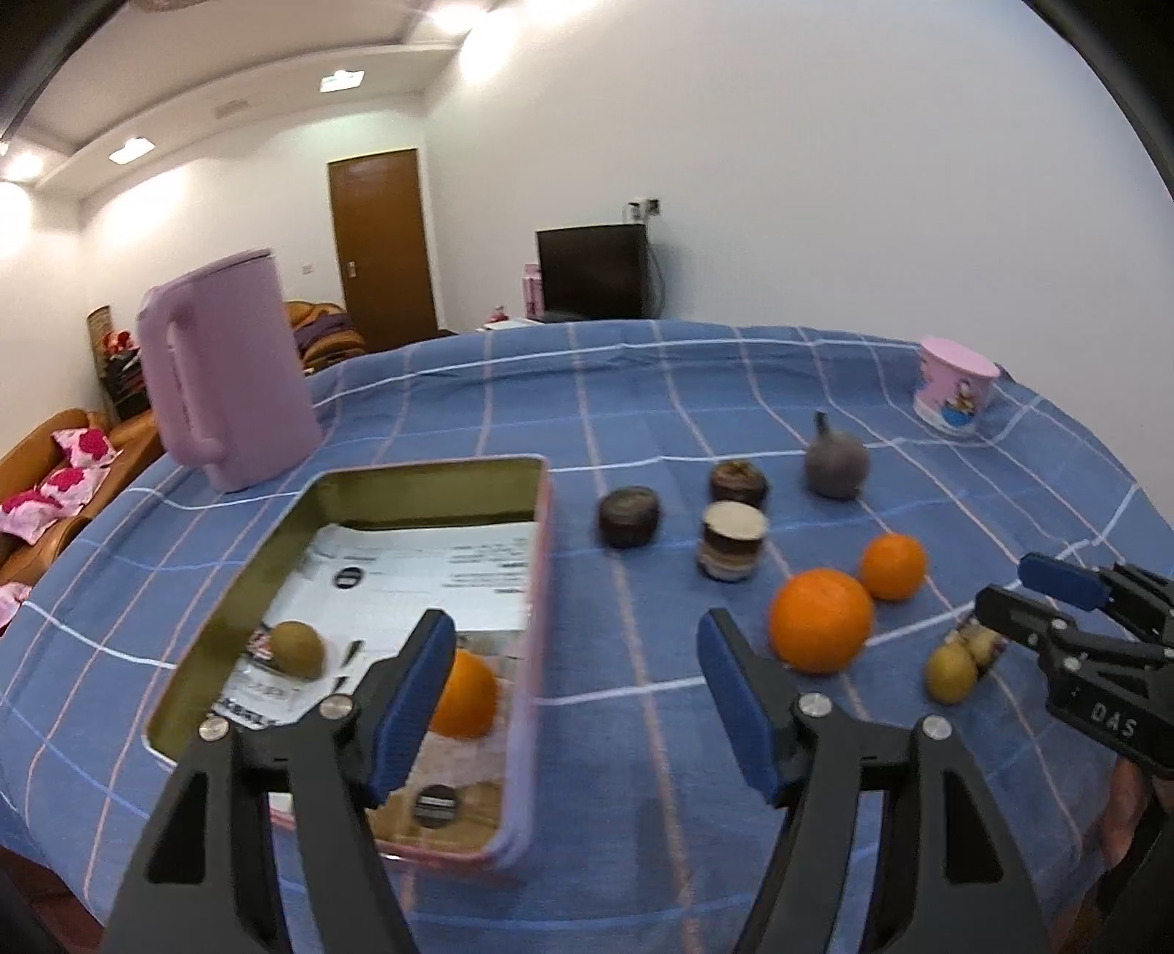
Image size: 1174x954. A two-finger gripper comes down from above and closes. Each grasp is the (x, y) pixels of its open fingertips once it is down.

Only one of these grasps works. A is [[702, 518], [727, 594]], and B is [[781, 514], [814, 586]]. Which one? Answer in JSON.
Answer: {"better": "A", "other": "misses"}

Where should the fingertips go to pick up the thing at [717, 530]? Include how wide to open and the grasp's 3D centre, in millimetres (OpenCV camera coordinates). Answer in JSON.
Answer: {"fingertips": [[679, 542], [779, 561]], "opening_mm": 55, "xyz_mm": [81, 26, 225]}

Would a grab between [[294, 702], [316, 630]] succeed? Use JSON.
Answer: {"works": true}

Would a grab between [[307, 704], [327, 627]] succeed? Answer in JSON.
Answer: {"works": true}

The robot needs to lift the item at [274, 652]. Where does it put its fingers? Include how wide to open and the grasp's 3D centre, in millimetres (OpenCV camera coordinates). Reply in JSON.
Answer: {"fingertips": [[288, 710], [321, 622]], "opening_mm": 54, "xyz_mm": [-127, 76, 174]}

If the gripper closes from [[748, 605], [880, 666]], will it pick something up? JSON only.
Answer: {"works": true}

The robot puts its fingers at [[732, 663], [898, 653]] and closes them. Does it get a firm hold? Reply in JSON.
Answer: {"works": true}

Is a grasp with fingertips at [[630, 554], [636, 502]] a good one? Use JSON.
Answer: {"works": true}

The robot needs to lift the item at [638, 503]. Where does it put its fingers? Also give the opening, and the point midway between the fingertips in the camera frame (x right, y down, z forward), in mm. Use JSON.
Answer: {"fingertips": [[623, 567], [668, 499]], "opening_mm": 67, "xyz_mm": [41, 16, 248]}

